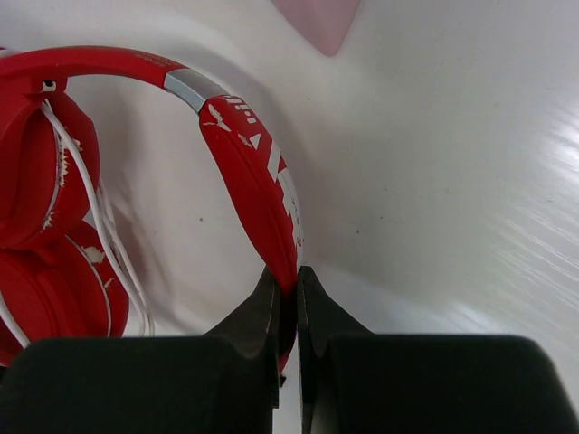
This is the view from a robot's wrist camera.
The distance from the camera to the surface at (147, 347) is 3.3 cm.
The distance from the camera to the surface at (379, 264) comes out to 14.0 cm.
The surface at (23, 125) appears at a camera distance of 13.1 cm.
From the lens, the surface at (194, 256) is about 19.2 cm away.
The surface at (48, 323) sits 16.9 cm from the camera.
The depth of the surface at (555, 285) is 11.2 cm.
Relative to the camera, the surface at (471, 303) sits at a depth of 12.7 cm.
